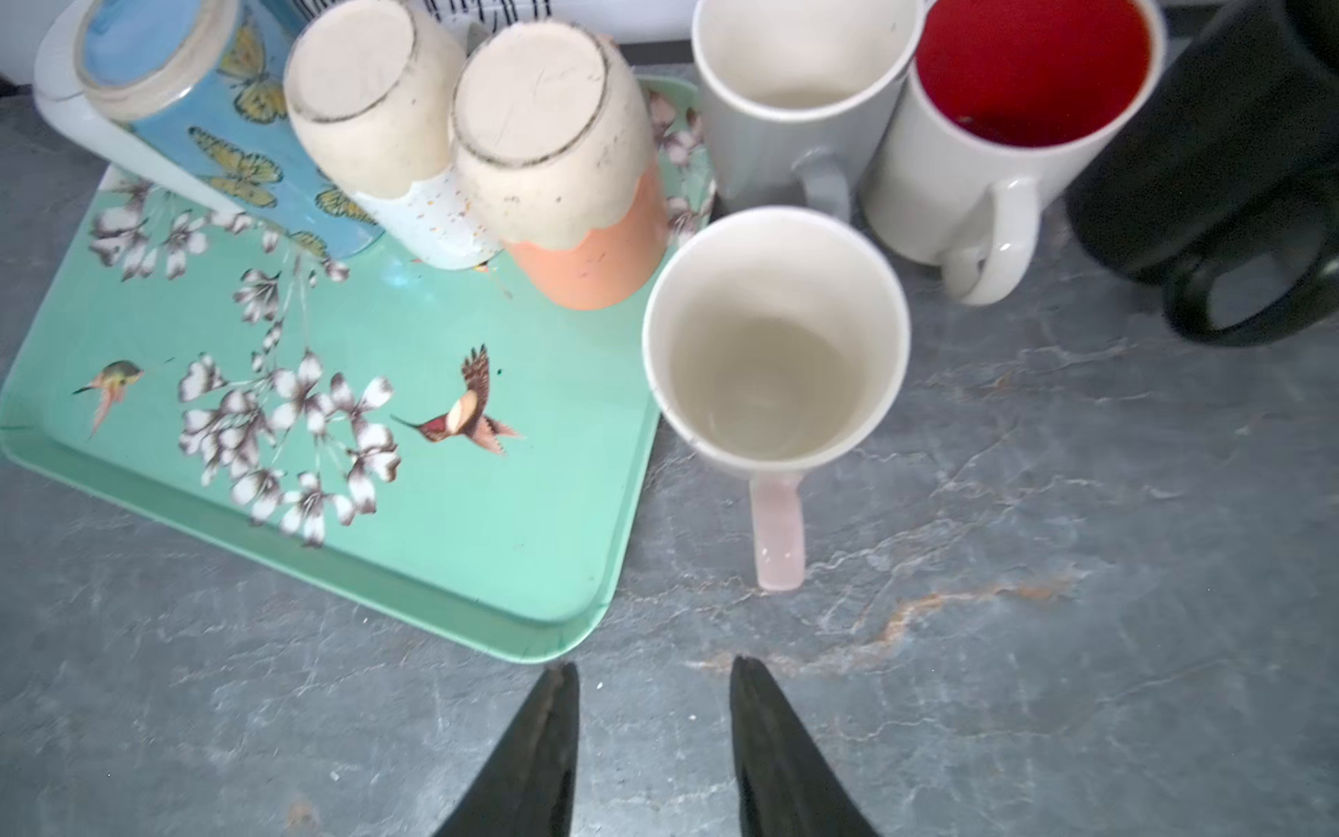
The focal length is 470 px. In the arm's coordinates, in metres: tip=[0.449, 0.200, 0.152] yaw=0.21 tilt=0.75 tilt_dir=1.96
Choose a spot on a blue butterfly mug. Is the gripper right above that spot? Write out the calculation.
Blue butterfly mug: at (178, 65)
Spot straight below the gripper: (705, 609)
Error right in the picture: about -0.209 m
Error up in the picture: about 0.208 m
Picture right, in the arm's axes = (cos(yaw), sin(yaw)) = (cos(0.21), sin(0.21)) = (0.978, 0.208)
Picture up, in the arm's axes = (-sin(yaw), cos(yaw)) = (-0.208, 0.978)
Move = error right * picture right + error up * picture up = -0.209 * (0.978, 0.208) + 0.208 * (-0.208, 0.978) = (-0.248, 0.160) m
New position = tip + move = (0.449, 0.200) + (-0.248, 0.160) = (0.201, 0.360) m
Distance to move = sqrt((-0.248)^2 + 0.160^2) = 0.295 m
Lined up (within 0.02 m)? 0.295 >= 0.02, so no
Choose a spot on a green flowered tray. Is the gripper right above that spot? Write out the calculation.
Green flowered tray: at (248, 361)
Spot straight below the gripper: (705, 609)
Error right in the picture: about -0.291 m
Error up in the picture: about 0.135 m
Picture right, in the arm's axes = (cos(yaw), sin(yaw)) = (cos(0.21), sin(0.21)) = (0.978, 0.208)
Picture up, in the arm's axes = (-sin(yaw), cos(yaw)) = (-0.208, 0.978)
Move = error right * picture right + error up * picture up = -0.291 * (0.978, 0.208) + 0.135 * (-0.208, 0.978) = (-0.313, 0.072) m
New position = tip + move = (0.449, 0.200) + (-0.313, 0.072) = (0.136, 0.272) m
Distance to move = sqrt((-0.313)^2 + 0.072^2) = 0.321 m
Lined up (within 0.02 m)? 0.321 >= 0.02, so no
